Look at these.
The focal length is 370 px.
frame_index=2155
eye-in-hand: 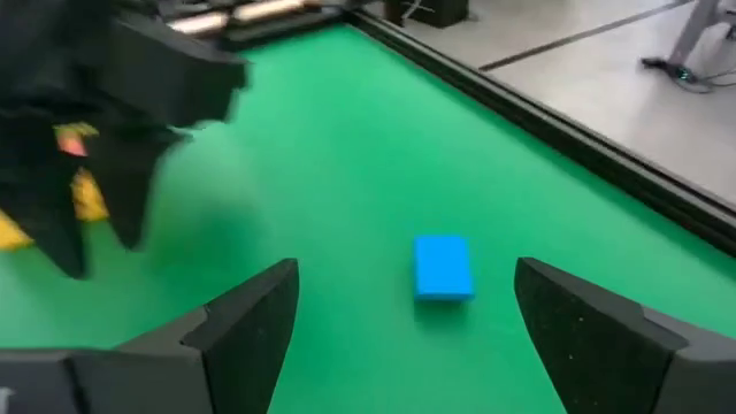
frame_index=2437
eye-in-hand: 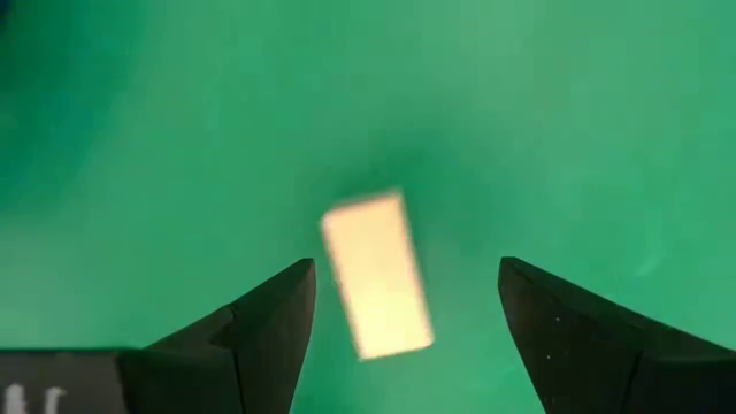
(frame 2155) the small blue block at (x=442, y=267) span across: 3 cm
